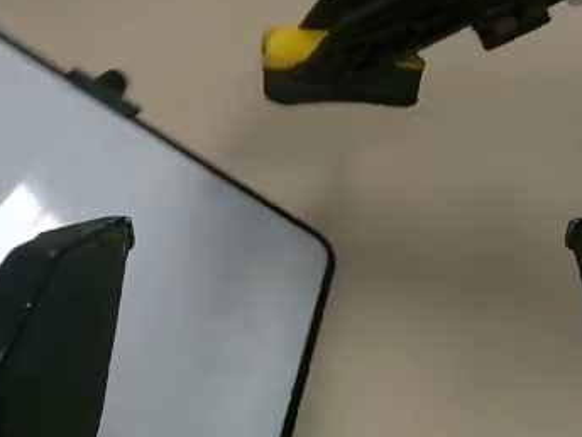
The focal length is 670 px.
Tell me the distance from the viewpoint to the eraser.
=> ~27.8 cm
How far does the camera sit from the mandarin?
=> no mandarin in this image
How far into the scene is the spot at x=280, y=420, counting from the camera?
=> ~23.6 cm
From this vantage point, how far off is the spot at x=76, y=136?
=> ~26.4 cm
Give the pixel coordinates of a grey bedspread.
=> not visible
